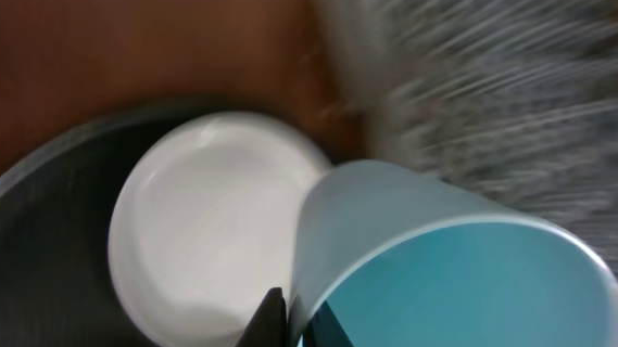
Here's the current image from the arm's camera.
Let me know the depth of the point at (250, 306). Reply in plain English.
The distance from the camera to the point at (250, 306) is 278 mm.
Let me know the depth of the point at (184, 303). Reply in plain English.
The distance from the camera to the point at (184, 303) is 255 mm.
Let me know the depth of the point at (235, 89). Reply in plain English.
The distance from the camera to the point at (235, 89) is 302 mm.
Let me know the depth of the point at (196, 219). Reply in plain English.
The distance from the camera to the point at (196, 219) is 267 mm.
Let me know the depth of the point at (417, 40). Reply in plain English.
The distance from the camera to the point at (417, 40) is 310 mm.
